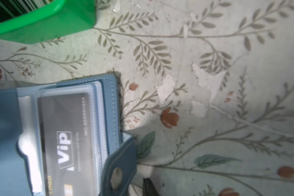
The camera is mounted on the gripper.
gripper pushed 0.05 m where it points... still short of the dark card @ x=64, y=144? (Y/N)
N
image from the wrist: is it up or down to get on the dark card @ x=64, y=144
Up
What's the horizontal offset of the dark card @ x=64, y=144 from the tool tip in this view?
Left: 0.051 m
